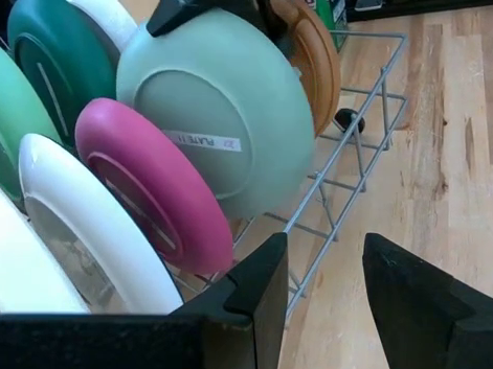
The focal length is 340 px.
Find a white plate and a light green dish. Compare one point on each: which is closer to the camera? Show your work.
White plate: at (4, 254), depth ≈ 17.7 cm
Light green dish: at (209, 79), depth ≈ 25.2 cm
Comparison: 17.7 < 25.2
Closer to the camera: white plate
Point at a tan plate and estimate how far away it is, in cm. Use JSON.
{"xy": [314, 59], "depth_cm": 32.6}
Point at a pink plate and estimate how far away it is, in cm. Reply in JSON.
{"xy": [128, 152], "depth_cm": 24.3}
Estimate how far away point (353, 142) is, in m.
0.474
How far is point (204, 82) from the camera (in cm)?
25.4
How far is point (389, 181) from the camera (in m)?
0.425
